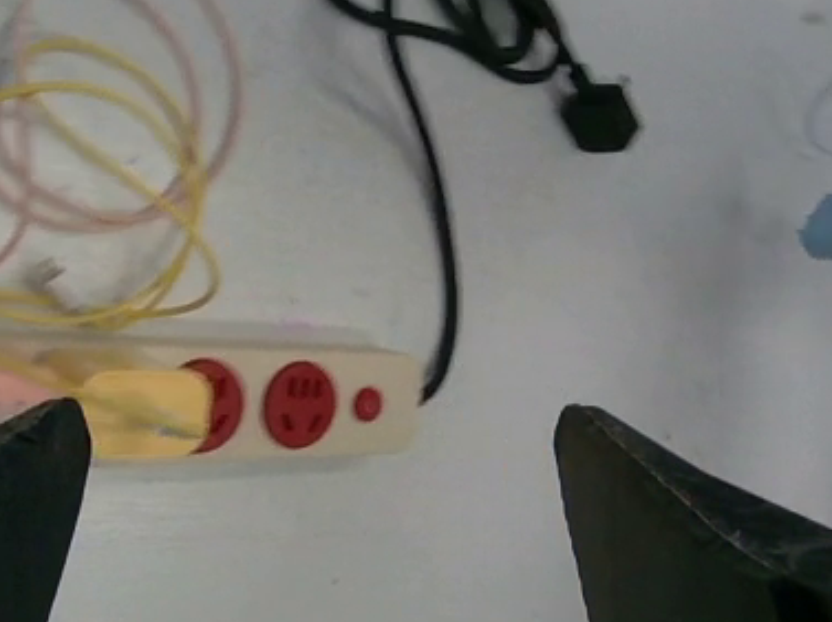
Question: How far off is the power strip from whoever took this picture?
A: 8.6 in B: 14.1 in
Answer: B

Question: How far is the yellow plug located at (148, 415) laterally from where the fingertips are?
A: 2.3 in to the right B: 2.3 in to the left
Answer: B

Question: For the next grasp on the power strip, shift left or shift right?
A: left B: right
Answer: A

Question: The black plug located at (599, 118) sideways from the fingers: how far?
A: 5.4 in to the left B: 5.4 in to the right
Answer: B

Question: How far ahead along the tool axis is the black plug located at (599, 118) from the TCP?
A: 5.6 in B: 11.9 in C: 2.6 in
Answer: B

